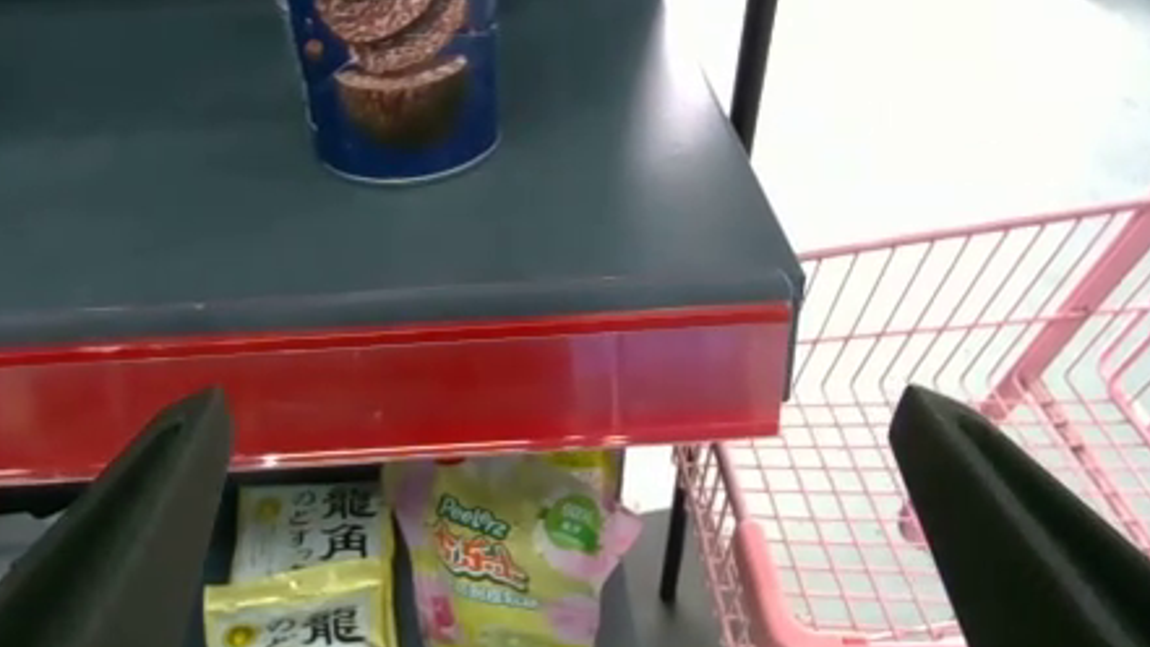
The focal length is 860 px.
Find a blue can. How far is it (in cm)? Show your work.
Location: (395, 32)
Edge pixels: (303, 79), (494, 79)
Apparent size = 494 - 303 = 191 px
Real size ≈ 5.8 cm
Distance = focal length * real size / apparent size = 860 * 5.8 / 191 = 26.1 cm
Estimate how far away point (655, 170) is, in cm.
27.4
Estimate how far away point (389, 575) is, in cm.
62.8
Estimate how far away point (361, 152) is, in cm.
27.2
